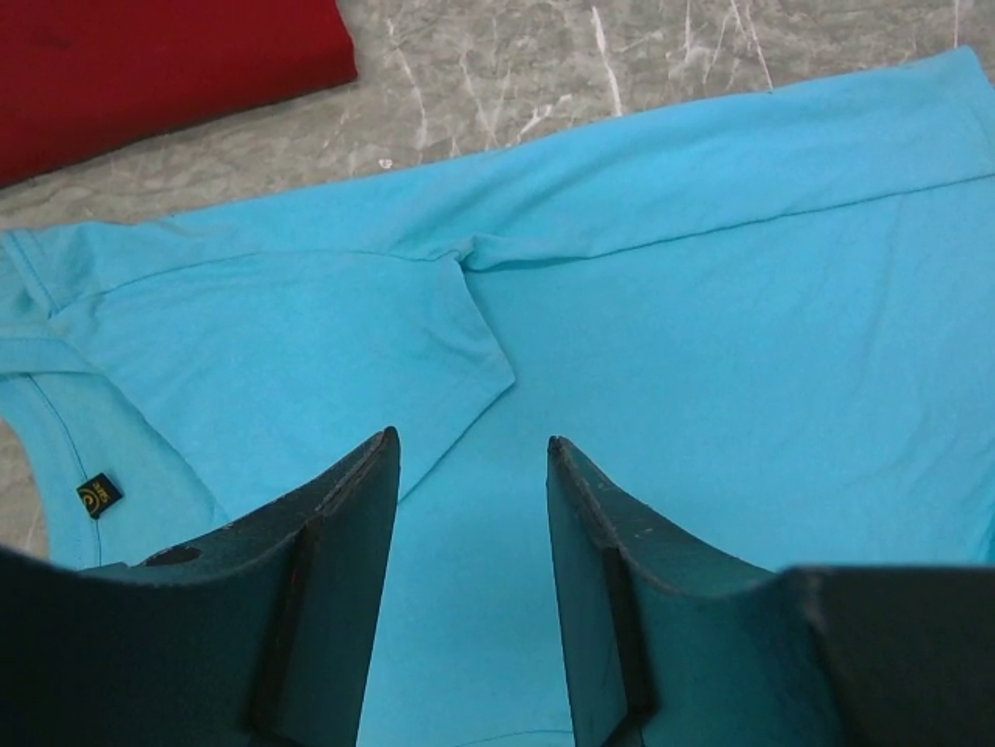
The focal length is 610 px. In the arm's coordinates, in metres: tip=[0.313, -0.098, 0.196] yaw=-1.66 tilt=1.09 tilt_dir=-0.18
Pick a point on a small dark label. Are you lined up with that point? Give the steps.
Small dark label: at (98, 494)
Spot straight below the gripper: (429, 476)
Gap right in the image: about -0.162 m
Gap up in the image: about -0.011 m
Image right, in the arm's axes = (cos(yaw), sin(yaw)) = (cos(-1.66), sin(-1.66)) = (-0.089, -0.996)
Image up, in the arm's axes = (-sin(yaw), cos(yaw)) = (0.996, -0.089)
Move = gap right * image right + gap up * image up = -0.162 * (-0.089, -0.996) + (-0.011) * (0.996, -0.089) = (0.003, 0.162) m
Goal = tip + move = (0.313, -0.098) + (0.003, 0.162) = (0.316, 0.064) m
Distance to move = sqrt(0.003^2 + 0.162^2) = 0.162 m
Lined up (within 0.02 m)? 0.162 >= 0.02, so no
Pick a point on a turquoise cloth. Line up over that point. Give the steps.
Turquoise cloth: at (734, 294)
Spot straight below the gripper: (429, 476)
Gap right in the image: about 0.180 m
Gap up in the image: about 0.110 m
Image right, in the arm's axes = (cos(yaw), sin(yaw)) = (cos(-1.66), sin(-1.66)) = (-0.089, -0.996)
Image up, in the arm's axes = (-sin(yaw), cos(yaw)) = (0.996, -0.089)
Move = gap right * image right + gap up * image up = 0.180 * (-0.089, -0.996) + 0.110 * (0.996, -0.089) = (0.094, -0.189) m
Goal = tip + move = (0.313, -0.098) + (0.094, -0.189) = (0.407, -0.287) m
Distance to move = sqrt(0.094^2 + (-0.189)^2) = 0.211 m
Lined up before moving (within 0.02 m)? 0.211 >= 0.02, so no
